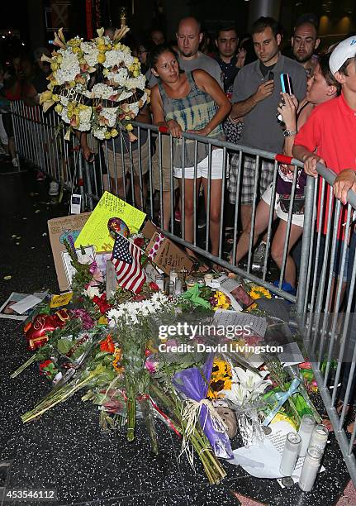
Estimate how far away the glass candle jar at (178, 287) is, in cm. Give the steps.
Edges: (177, 277), (177, 295)
Real span ≈ 13.7 cm
Span in the image = 295 − 277 = 18 px
Focal length ≈ 460 px
Depth = focal length × real span / span in the image = 460 × 13.7 / 18 = 350.1 cm
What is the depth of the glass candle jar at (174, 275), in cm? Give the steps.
Edges: (174, 268), (174, 284)
Real span ≈ 12.5 cm
Span in the image = 284 − 268 = 16 px
Depth = focal length × real span / span in the image = 460 × 12.5 / 16 = 359.4 cm
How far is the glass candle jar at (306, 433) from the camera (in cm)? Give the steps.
Edges: (311, 416), (299, 456)
Real span ≈ 21.3 cm
Span in the image = √((311 − 299)² + (456 − 416)²) = 42 px
Depth = focal length × real span / span in the image = 460 × 21.3 / 42 = 233.3 cm
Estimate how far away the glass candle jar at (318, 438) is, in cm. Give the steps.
Edges: (323, 425), (315, 447)
Real span ≈ 11.0 cm
Span in the image = √((323 − 315)² + (447 − 425)²) = 23 px
Depth = focal length × real span / span in the image = 460 × 11.0 / 23 = 220.0 cm
